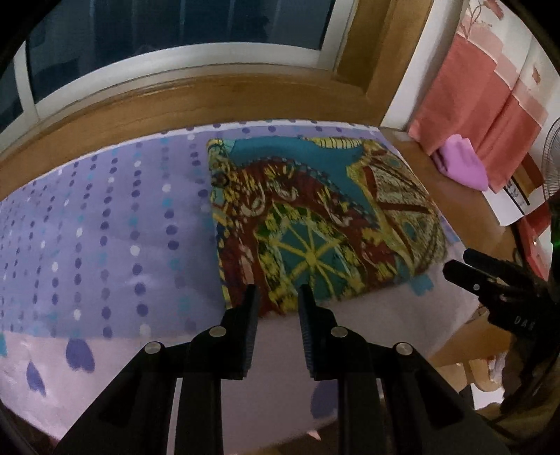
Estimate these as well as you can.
Depth estimate for the spot at pixel (383, 107), please. Report lengths in cm. Answer: 37.4 centimetres
From where this photo was taken, how far away is the spot at pixel (170, 71)? Report lengths in cm. Answer: 26.1 centimetres
From where this photo was taken, how far away is the spot at pixel (419, 183)? Report lengths in cm. Answer: 23.7 centimetres
The spot at pixel (116, 286) and the spot at pixel (418, 317): which of them is farther from the lens? Answer: The spot at pixel (418, 317)
What's the camera's distance to the spot at pixel (360, 165)? Report lengths in cm. Answer: 25.1 centimetres
The spot at pixel (418, 317) and the spot at pixel (360, 165): distance? Report lengths in cm. Answer: 19.9 centimetres
